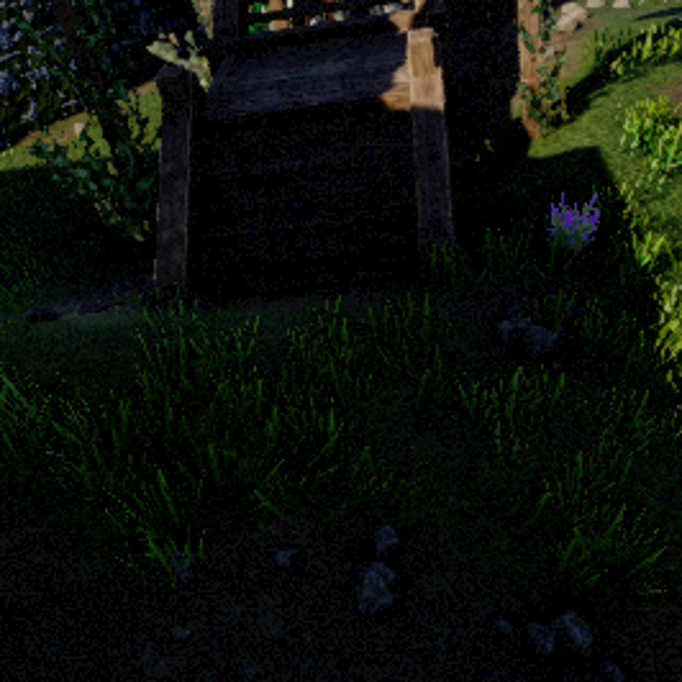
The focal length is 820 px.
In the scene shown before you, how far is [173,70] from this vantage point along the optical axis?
10.5 metres

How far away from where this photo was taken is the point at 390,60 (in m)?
11.4

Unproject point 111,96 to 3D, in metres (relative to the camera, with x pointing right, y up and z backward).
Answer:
(-2.98, 3.14, -11.85)

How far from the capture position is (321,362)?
6.40 metres

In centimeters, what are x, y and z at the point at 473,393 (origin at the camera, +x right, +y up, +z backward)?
(105, -44, -629)

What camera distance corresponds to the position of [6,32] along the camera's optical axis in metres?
18.6

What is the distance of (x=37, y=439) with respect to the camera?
581cm

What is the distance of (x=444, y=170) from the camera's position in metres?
9.38

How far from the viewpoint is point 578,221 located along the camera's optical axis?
9.06m

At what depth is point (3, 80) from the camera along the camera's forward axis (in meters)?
18.9

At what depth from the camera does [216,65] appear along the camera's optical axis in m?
13.0

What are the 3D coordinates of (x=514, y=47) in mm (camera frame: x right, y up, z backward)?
(3101, 4954, -14890)
